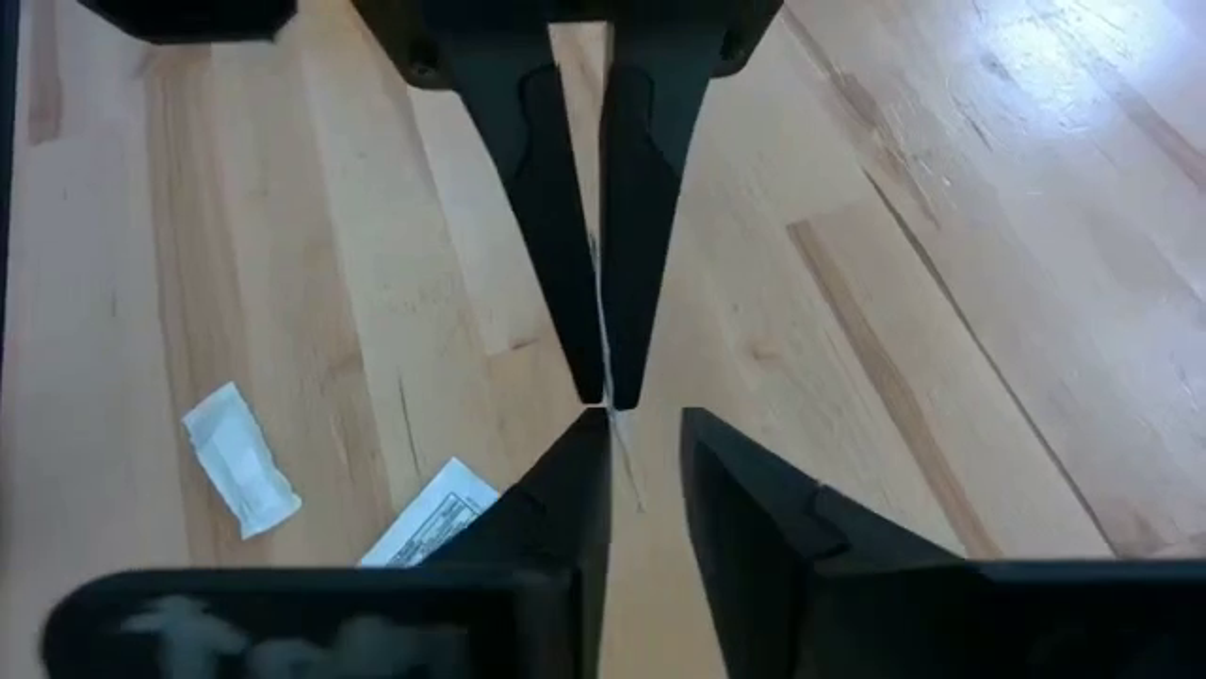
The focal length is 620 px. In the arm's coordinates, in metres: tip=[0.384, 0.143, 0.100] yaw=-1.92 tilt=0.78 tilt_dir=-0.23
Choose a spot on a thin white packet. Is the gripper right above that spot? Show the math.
Thin white packet: pixel (603, 359)
Going straight down, the gripper lands at: (670, 522)
Gap right in the picture ~ -0.008 m
Gap up in the picture ~ 0.011 m
Picture right, in the arm's axes = (cos(yaw), sin(yaw)) = (cos(-1.92), sin(-1.92)) = (-0.342, -0.940)
Picture up, in the arm's axes = (-sin(yaw), cos(yaw)) = (0.940, -0.342)
Move = gap right * picture right + gap up * picture up = -0.008 * (-0.342, -0.940) + 0.011 * (0.940, -0.342) = (0.013, 0.004) m
New position = tip + move = (0.384, 0.143) + (0.013, 0.004) = (0.397, 0.147) m
Distance to move = sqrt(0.013**2 + 0.004**2) = 0.014 m
Lined up (within 0.02 m)? 0.014 < 0.02, so yes
